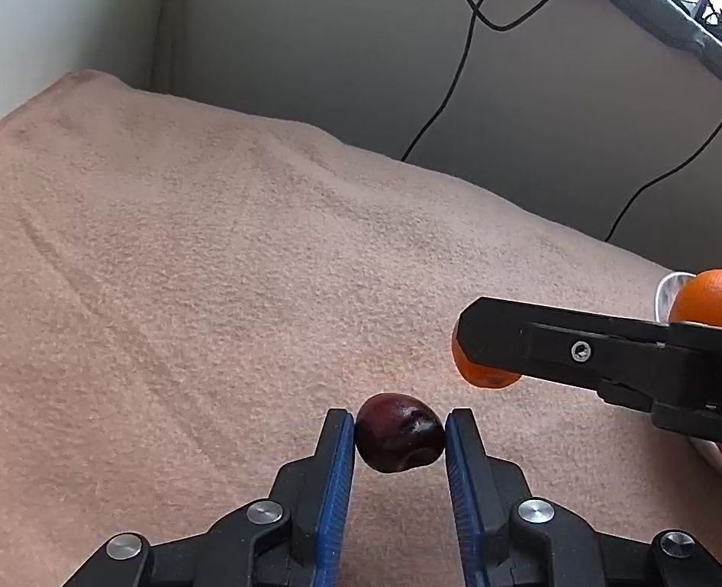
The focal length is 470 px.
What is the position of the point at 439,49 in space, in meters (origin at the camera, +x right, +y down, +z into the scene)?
(0.063, -0.207, 0.355)

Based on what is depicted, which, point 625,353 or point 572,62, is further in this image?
point 572,62

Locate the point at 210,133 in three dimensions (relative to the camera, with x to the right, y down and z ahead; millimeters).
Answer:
(-86, -90, 246)

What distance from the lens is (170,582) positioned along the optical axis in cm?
6.4

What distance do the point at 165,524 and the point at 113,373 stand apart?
0.178ft

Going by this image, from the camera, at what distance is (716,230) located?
449 millimetres

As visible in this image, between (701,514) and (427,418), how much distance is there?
0.177 m

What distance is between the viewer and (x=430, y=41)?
35.1 centimetres

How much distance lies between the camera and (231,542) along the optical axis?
0.070 meters

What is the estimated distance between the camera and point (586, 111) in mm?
376

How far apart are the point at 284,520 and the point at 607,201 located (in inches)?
18.69

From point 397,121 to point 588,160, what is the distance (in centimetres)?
19.2

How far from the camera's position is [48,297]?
0.149m

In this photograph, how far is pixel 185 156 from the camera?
0.748 feet

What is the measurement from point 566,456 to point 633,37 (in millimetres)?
369

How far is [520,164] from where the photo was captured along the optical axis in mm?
421

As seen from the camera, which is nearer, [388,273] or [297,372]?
[297,372]

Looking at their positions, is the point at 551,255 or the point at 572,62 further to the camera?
the point at 572,62

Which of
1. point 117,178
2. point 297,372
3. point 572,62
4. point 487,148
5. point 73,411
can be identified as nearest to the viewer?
point 73,411

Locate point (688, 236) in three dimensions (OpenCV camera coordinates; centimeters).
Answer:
(38.9, -7.1, 45.9)

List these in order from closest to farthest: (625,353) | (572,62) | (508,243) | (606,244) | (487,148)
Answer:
(625,353), (508,243), (606,244), (572,62), (487,148)

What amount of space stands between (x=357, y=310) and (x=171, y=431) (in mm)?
91

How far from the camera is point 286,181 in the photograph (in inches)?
9.28
